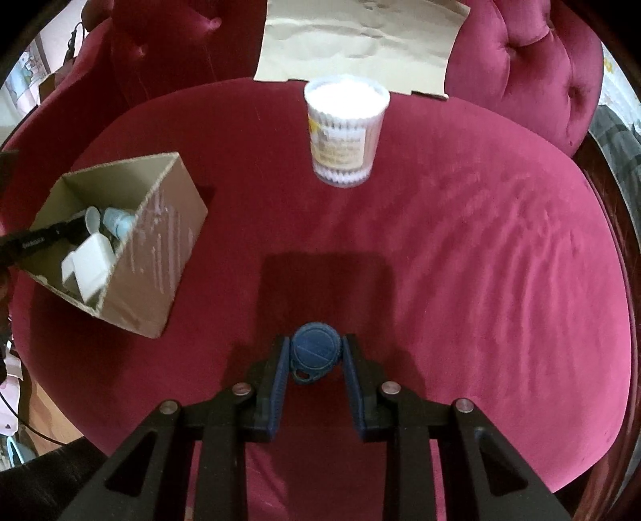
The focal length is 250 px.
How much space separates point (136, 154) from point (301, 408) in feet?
1.19

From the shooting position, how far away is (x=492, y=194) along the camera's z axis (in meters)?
0.20

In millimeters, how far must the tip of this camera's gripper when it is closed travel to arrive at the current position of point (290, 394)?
43

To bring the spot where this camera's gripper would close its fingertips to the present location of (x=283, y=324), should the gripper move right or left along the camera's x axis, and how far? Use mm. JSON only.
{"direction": "left", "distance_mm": 23}

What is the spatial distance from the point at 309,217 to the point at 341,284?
61 millimetres

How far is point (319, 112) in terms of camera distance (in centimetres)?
13.7

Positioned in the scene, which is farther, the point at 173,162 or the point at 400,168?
the point at 400,168

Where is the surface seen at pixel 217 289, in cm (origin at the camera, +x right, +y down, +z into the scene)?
(-7.2, 0.9, 16.8)

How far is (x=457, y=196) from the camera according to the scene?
19.7cm

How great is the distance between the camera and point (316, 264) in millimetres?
175

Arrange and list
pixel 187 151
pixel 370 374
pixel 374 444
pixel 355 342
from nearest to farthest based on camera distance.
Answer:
pixel 370 374
pixel 355 342
pixel 374 444
pixel 187 151

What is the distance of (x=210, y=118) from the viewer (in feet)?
0.84

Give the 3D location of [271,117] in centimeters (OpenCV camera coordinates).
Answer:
(-5.4, -19.1, 24.6)

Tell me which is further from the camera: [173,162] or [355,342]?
[173,162]

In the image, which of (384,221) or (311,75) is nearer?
(384,221)

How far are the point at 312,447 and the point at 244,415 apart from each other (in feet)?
0.30

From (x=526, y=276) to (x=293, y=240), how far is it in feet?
0.70

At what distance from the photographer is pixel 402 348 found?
15.2 cm

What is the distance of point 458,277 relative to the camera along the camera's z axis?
0.17 m

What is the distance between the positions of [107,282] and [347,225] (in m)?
0.17

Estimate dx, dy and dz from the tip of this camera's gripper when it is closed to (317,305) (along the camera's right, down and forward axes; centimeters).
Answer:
(-0.1, -1.8, 3.5)

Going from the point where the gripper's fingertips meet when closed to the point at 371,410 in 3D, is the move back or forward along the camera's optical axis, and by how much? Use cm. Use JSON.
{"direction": "back", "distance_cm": 6.1}

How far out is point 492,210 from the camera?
192mm

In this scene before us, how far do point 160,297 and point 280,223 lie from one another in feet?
0.35

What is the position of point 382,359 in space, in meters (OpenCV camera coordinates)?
(0.043, 0.053, 0.150)

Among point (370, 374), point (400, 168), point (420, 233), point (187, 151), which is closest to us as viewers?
point (370, 374)

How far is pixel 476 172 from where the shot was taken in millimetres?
209
